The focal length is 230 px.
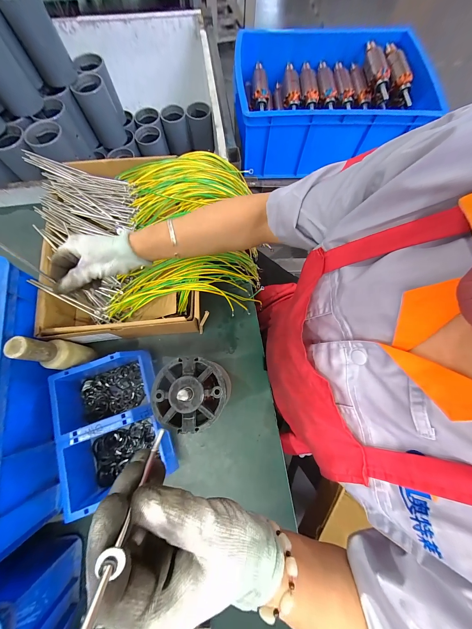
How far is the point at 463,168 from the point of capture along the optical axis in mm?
161

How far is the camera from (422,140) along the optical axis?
177 millimetres

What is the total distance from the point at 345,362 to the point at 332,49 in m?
0.93

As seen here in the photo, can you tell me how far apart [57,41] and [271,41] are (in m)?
0.53

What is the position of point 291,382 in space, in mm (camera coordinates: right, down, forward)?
(72, 89, 295)

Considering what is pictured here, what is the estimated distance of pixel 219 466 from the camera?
405 mm

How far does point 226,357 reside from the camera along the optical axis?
45.7 centimetres

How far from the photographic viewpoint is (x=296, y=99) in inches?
23.85

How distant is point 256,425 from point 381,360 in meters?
0.29

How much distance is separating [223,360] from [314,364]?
0.22 meters

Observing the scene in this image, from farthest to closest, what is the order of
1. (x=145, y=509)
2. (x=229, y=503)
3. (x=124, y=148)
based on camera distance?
1. (x=124, y=148)
2. (x=229, y=503)
3. (x=145, y=509)

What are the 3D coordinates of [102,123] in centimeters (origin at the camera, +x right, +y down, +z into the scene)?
(-34.0, -48.8, 57.7)

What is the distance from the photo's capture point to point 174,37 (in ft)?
2.36

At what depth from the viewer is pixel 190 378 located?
8.40 inches

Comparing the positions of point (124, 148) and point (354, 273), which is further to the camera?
point (124, 148)

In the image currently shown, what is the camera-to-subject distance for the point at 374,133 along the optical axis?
1.814ft

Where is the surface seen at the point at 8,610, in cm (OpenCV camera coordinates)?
(-25.1, 32.7, 25.0)

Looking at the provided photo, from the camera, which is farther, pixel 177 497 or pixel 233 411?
pixel 233 411

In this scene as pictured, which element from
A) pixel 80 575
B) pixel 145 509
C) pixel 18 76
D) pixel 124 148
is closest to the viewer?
pixel 145 509

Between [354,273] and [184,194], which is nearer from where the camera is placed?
[354,273]

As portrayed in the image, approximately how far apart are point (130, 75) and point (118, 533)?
1.26 m

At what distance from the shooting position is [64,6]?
5.273ft

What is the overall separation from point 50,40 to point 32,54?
50mm
